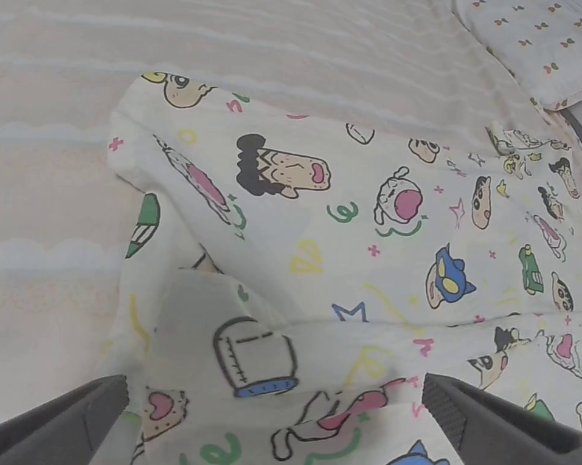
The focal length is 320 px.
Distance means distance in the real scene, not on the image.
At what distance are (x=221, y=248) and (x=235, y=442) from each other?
0.08 metres

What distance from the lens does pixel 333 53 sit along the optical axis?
31.6cm

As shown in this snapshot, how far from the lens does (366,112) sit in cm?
27.0

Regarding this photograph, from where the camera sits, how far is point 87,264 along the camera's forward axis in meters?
0.12

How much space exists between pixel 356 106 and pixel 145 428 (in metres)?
0.28

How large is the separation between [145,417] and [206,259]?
2.76 inches

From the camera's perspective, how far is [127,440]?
98 millimetres

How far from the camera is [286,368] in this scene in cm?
9.5

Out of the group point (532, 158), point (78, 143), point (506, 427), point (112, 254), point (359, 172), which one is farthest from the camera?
point (532, 158)

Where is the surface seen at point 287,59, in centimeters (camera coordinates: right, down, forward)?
(-0.2, -16.3, 27.4)

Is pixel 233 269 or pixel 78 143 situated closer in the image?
pixel 233 269

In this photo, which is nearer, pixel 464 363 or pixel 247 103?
pixel 464 363

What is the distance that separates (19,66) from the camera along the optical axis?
0.533ft

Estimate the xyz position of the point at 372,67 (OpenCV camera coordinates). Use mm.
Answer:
(95, -188, 330)

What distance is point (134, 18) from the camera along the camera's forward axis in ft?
0.77

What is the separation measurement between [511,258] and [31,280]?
0.33 m

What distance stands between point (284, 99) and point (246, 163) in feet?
0.28

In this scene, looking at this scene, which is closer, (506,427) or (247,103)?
(506,427)

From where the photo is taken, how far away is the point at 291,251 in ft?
0.54

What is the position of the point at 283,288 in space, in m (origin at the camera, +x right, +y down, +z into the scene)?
(-0.004, 0.026, 0.148)

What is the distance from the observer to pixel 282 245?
0.541ft

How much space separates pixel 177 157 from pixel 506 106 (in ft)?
1.84

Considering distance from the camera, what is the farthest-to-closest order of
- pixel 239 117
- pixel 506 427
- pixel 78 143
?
pixel 239 117 → pixel 78 143 → pixel 506 427
